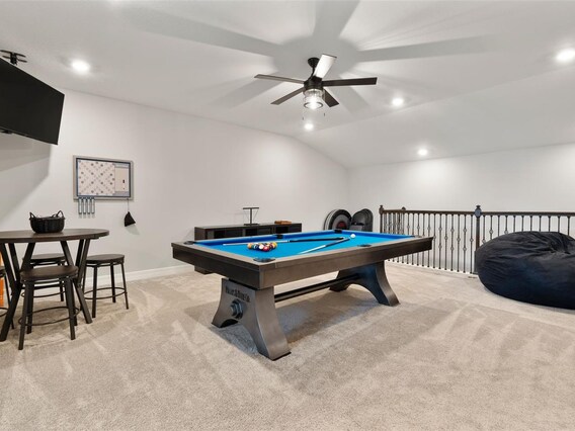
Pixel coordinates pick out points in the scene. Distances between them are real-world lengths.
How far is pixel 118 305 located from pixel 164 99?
9.01ft

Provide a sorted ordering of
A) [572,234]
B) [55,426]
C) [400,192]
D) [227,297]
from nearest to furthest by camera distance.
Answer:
[55,426], [227,297], [572,234], [400,192]

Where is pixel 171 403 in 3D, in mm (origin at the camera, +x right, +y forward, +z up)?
(-625, 1634, -1014)

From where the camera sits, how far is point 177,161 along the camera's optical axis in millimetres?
4775

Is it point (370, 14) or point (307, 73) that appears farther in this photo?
point (307, 73)

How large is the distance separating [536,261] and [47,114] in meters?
5.37

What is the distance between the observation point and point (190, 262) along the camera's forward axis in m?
2.37

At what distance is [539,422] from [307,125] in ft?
16.5

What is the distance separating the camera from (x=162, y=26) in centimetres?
253

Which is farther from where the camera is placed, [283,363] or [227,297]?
[227,297]

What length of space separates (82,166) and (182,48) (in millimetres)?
2220

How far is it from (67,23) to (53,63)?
90cm

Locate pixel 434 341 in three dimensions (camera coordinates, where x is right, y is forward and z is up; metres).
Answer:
(1.15, 2.34, -0.99)

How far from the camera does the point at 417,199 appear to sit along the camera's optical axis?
6.49 metres

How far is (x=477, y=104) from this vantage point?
417 cm

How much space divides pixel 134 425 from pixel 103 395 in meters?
0.38

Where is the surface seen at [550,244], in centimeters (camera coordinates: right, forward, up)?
(302, 341, -33)

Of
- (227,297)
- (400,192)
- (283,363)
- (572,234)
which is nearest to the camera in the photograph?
(283,363)

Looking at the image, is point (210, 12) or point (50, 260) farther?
point (50, 260)

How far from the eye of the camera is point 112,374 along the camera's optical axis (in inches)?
75.2

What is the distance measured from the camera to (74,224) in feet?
12.9

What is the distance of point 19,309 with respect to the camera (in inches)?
123

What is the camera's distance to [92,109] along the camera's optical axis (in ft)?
13.2
